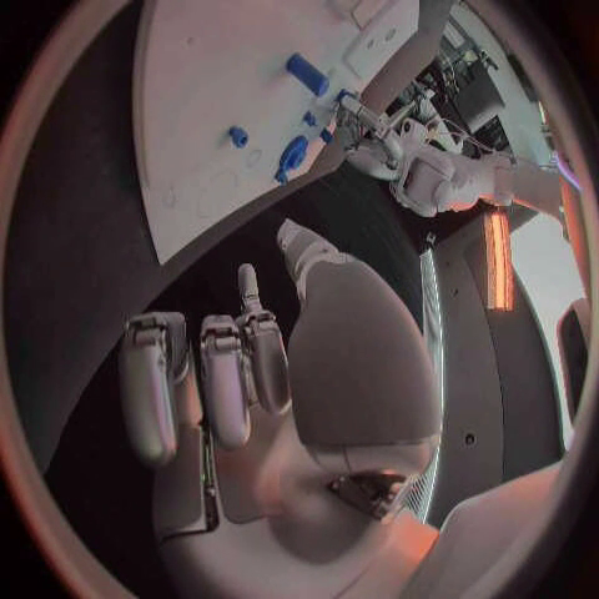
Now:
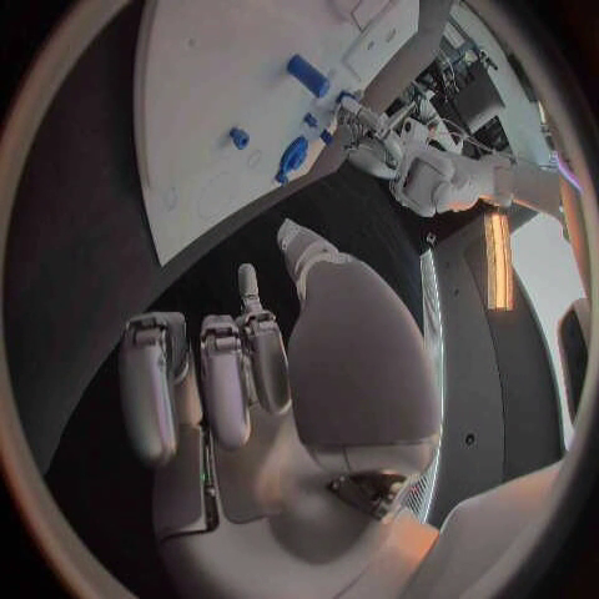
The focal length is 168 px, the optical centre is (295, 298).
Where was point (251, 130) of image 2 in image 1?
[250, 129]
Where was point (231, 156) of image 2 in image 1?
[230, 155]
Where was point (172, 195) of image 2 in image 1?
[172, 194]
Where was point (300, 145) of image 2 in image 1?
[299, 144]
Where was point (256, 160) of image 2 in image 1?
[256, 159]
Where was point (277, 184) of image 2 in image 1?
[277, 183]
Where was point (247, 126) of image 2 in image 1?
[247, 125]
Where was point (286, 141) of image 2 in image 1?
[285, 140]
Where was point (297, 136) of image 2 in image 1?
[297, 135]
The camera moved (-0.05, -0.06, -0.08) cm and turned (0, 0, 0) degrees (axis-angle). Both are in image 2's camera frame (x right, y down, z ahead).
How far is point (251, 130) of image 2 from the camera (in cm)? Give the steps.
Same point in image 1: (250, 129)
Lens distortion: too large to triangulate
Estimated depth ~ 13.9 cm
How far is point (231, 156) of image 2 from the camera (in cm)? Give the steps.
Same point in image 1: (230, 155)
Lens distortion: too large to triangulate
Estimated depth ~ 14.9 cm
